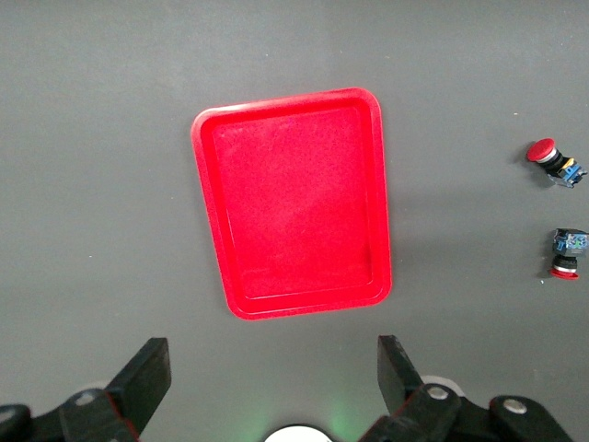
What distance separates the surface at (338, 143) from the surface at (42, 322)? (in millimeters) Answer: 582 mm.
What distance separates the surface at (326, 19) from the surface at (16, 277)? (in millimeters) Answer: 630 mm.
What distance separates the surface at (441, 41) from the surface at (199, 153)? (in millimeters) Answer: 373 mm.
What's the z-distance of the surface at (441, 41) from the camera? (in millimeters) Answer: 493 mm.
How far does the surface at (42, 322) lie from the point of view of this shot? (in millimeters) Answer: 608 mm.
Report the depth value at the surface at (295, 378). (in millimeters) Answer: 648 mm.
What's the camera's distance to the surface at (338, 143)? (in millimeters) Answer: 530 mm.
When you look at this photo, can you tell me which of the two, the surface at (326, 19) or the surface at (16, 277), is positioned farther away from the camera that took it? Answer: The surface at (16, 277).
